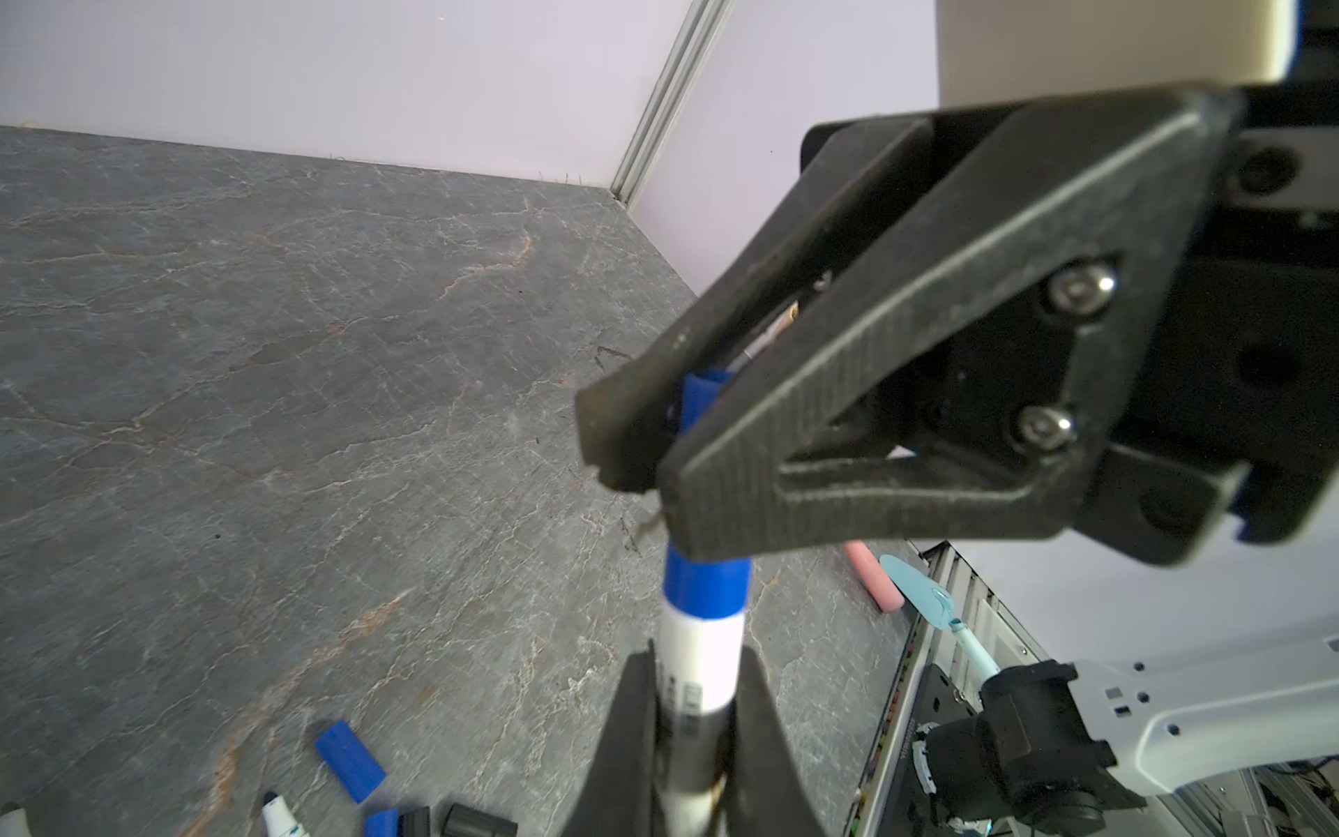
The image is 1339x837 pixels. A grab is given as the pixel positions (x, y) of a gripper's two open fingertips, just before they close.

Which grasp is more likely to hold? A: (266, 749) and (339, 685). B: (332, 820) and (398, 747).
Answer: B

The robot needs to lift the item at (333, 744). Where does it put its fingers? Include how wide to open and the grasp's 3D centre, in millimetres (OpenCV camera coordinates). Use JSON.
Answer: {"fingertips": [[323, 704], [378, 824]], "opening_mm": 58, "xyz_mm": [-157, 156, 224]}

